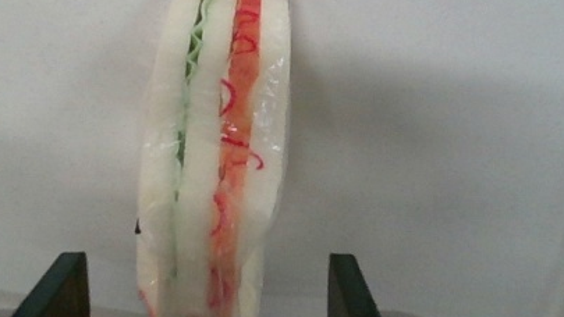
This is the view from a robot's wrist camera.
In this image, how far are the gripper's fingertips from the sandwich? (Unit: cm) Use a full sentence.
The Euclidean distance from the gripper fingertips to the sandwich is 2.9 centimeters.
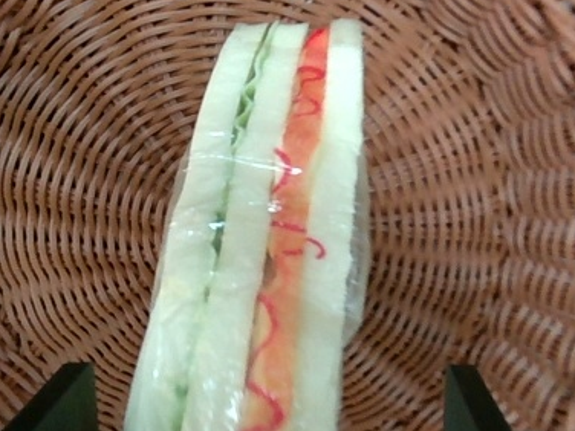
In this image, how far are the gripper's fingertips from the wrapped sandwich seen at (x=254, y=298)? (Unit: cm) Use a full sentence.
The Euclidean distance from the gripper fingertips to the wrapped sandwich seen at (x=254, y=298) is 3.1 centimeters.
